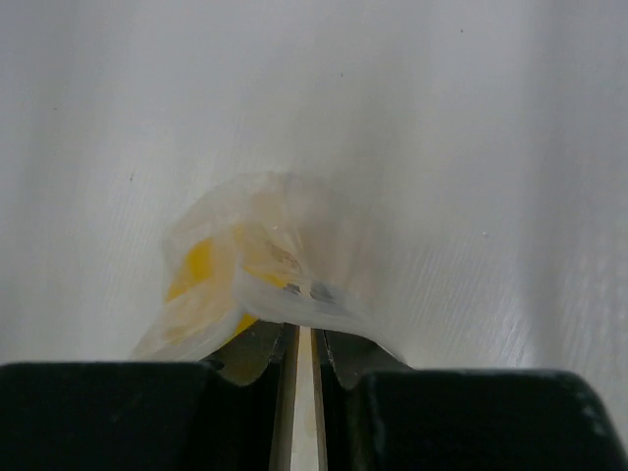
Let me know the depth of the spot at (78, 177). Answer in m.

0.270

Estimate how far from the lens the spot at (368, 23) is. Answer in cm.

20.3

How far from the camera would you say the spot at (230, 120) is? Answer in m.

0.230

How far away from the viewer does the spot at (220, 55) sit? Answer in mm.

231

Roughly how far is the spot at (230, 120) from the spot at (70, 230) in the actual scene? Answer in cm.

14.7

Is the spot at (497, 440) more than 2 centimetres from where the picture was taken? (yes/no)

yes

